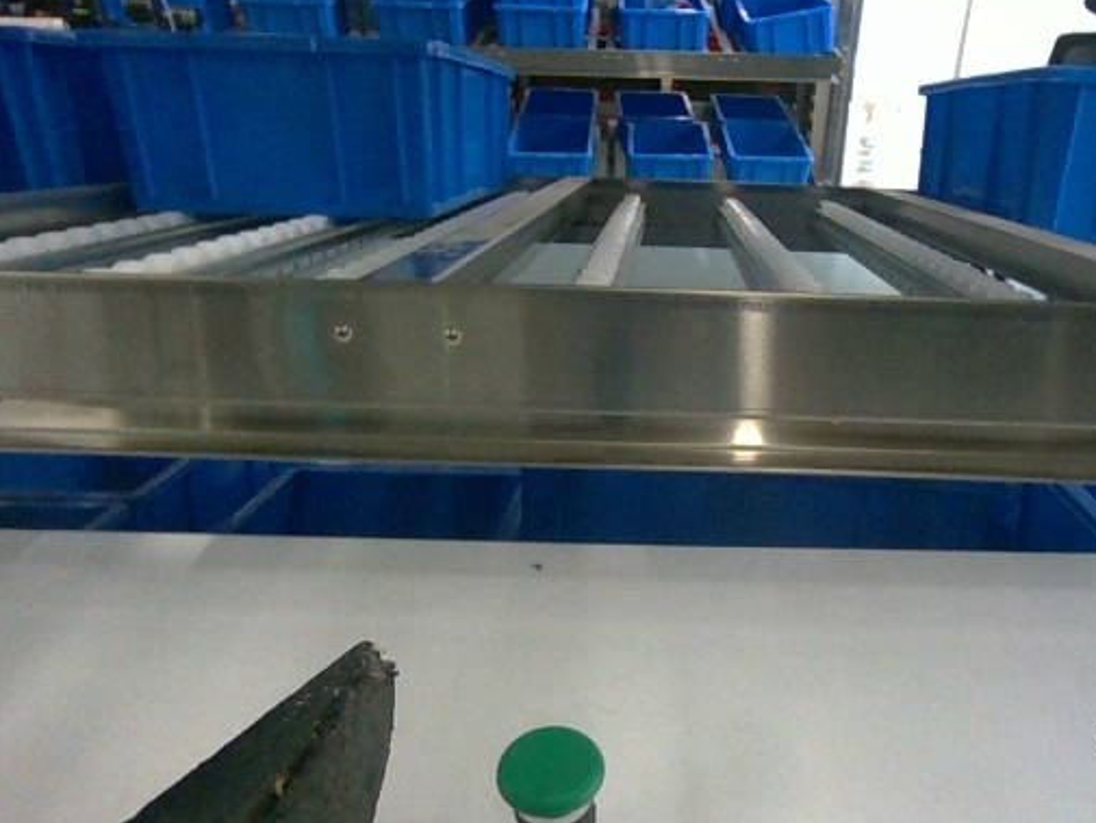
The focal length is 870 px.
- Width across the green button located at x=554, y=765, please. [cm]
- I'd say 3.7 centimetres.
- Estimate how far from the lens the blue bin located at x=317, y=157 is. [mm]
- It's roughly 880 millimetres from the lens.
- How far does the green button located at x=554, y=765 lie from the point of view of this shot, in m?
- Around 0.305 metres.
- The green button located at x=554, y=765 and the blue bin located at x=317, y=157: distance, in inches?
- My estimate is 30.8 inches.
